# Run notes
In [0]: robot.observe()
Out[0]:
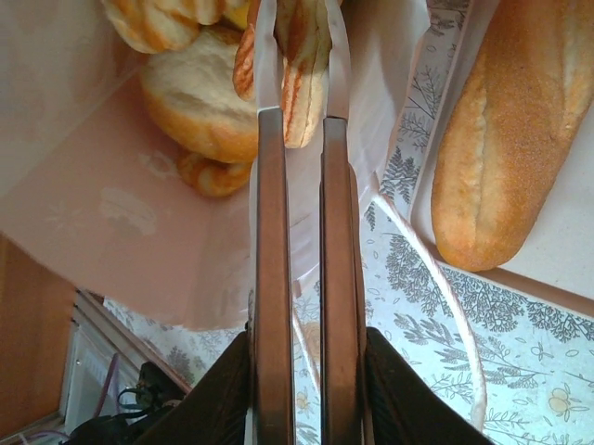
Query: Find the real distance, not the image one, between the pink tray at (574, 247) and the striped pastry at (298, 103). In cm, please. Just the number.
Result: 20.7
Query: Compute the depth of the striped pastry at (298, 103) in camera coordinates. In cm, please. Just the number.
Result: 14.3
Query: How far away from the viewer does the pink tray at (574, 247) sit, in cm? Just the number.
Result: 23.0
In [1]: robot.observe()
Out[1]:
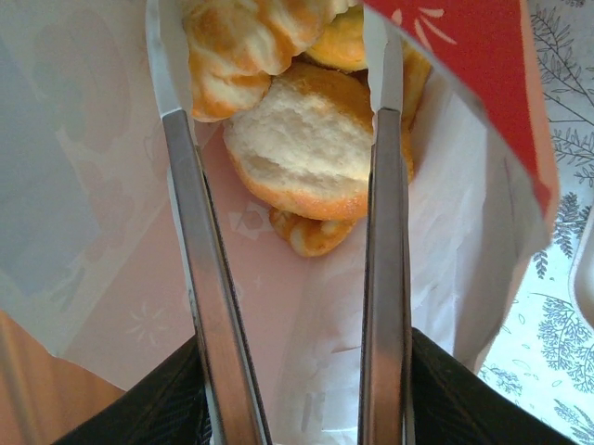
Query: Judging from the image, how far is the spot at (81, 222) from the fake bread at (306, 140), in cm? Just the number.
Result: 11.4
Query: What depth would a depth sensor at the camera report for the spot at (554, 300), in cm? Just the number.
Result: 21.5
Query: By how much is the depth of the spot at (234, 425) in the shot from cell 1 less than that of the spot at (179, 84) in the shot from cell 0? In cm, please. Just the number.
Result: 16.8
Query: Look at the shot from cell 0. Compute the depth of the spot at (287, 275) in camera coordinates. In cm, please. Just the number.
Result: 8.2
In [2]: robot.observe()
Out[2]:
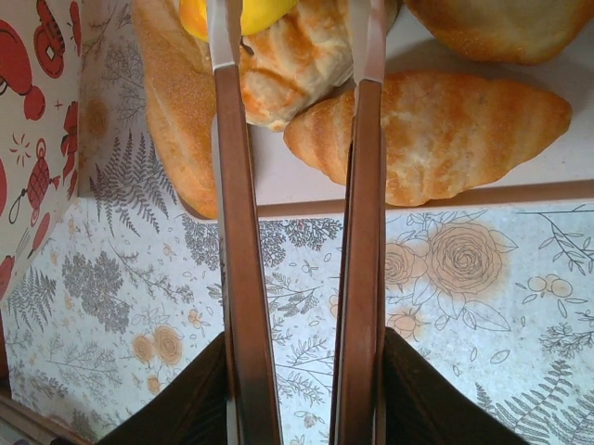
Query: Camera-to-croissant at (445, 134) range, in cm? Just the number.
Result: 16.1
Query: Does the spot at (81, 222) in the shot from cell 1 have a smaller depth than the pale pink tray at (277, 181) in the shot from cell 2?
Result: Yes.
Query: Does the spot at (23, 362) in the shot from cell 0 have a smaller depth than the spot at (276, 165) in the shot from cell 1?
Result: No.
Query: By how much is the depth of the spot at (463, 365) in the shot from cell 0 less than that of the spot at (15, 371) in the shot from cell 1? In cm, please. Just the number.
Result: 24.4
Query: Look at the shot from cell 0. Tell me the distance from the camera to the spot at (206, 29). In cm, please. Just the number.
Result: 23.1
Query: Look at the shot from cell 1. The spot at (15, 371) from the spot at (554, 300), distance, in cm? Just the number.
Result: 66.2
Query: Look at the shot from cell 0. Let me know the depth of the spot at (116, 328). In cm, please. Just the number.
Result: 55.8
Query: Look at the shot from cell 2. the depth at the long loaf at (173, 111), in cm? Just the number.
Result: 22.9
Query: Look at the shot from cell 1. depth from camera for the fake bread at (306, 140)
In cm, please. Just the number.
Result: 18.8
